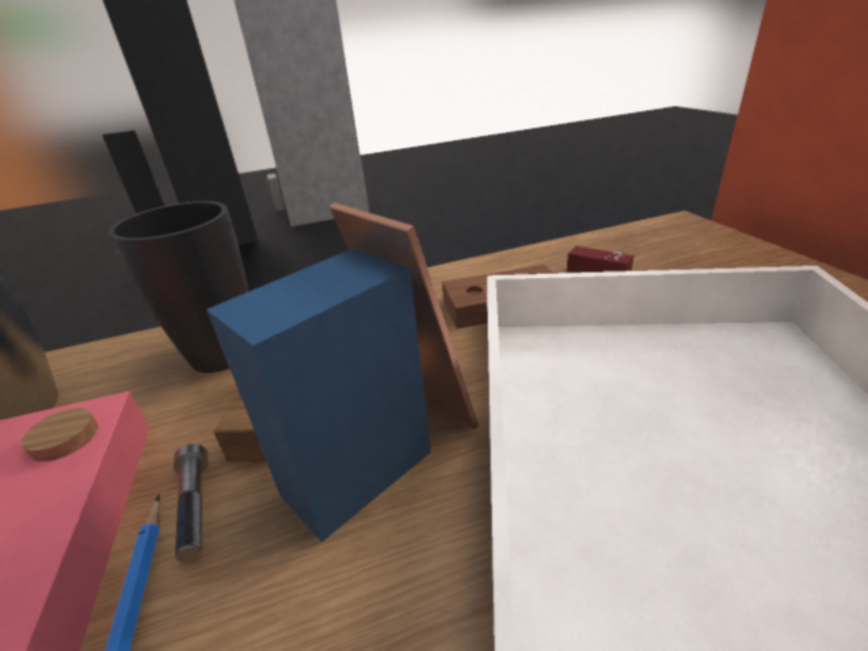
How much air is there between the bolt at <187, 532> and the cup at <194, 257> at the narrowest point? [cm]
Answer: 9.2 cm
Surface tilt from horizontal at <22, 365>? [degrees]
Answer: 83 deg
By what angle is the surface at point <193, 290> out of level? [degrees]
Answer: 86 deg
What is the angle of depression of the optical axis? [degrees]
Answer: 32 deg
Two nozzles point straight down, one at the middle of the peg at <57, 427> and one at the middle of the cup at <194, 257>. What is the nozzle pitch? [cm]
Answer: 13.0 cm
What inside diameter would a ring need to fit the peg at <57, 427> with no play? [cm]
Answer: 3.4 cm
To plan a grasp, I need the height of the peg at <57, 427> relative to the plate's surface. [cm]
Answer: 0.9 cm
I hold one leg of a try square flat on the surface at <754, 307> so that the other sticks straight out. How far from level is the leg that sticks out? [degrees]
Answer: 0 deg
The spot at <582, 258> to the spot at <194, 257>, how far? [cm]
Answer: 32.8 cm
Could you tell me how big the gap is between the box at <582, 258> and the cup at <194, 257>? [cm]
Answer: 29.0 cm
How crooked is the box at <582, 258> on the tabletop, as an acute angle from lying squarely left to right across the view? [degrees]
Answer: 35 deg
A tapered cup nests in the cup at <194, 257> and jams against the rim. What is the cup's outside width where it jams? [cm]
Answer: 7.0 cm
